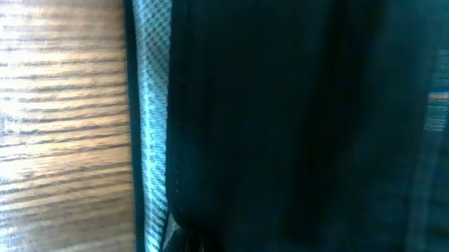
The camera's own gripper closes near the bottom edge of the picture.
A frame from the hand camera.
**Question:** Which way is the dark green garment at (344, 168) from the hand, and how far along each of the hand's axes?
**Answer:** 2.2 inches to the right, 0.2 inches up and 1.3 inches forward

